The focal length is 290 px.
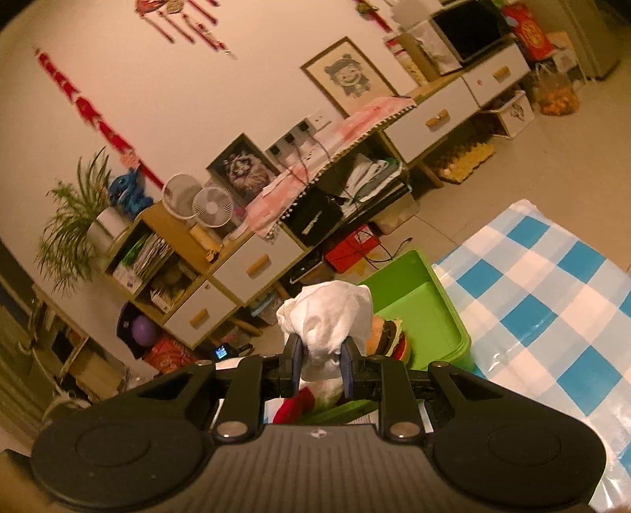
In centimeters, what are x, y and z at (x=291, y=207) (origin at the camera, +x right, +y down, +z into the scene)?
(-10.2, -25.9, 111.3)

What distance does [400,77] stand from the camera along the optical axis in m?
1.16

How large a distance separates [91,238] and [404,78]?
5.510ft

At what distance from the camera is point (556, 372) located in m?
0.21

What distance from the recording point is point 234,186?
1307 mm

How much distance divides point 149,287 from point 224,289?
0.41 m

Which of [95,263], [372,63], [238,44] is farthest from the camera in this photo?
[95,263]

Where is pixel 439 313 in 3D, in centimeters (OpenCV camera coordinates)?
(16.9, 5.4, 38.1)

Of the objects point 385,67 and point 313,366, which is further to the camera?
point 385,67

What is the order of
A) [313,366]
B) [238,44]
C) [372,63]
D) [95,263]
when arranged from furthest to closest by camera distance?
[95,263]
[372,63]
[238,44]
[313,366]

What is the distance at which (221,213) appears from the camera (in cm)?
120.4

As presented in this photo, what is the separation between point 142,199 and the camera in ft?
3.86

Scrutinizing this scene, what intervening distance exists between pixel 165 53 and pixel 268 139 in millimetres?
718

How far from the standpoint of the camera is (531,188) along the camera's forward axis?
0.80 meters

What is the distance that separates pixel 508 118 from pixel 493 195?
486mm

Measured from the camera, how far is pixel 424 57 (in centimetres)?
100.9

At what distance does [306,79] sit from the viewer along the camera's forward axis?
1.13 m

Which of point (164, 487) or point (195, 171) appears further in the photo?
point (195, 171)

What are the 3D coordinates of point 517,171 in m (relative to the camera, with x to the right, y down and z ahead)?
(0.776, -0.402, 0.898)

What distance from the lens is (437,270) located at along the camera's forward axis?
44.3cm

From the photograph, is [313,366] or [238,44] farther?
[238,44]

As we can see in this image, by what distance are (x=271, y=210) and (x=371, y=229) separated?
0.42 m

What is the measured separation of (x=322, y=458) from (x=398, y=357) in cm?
30.5
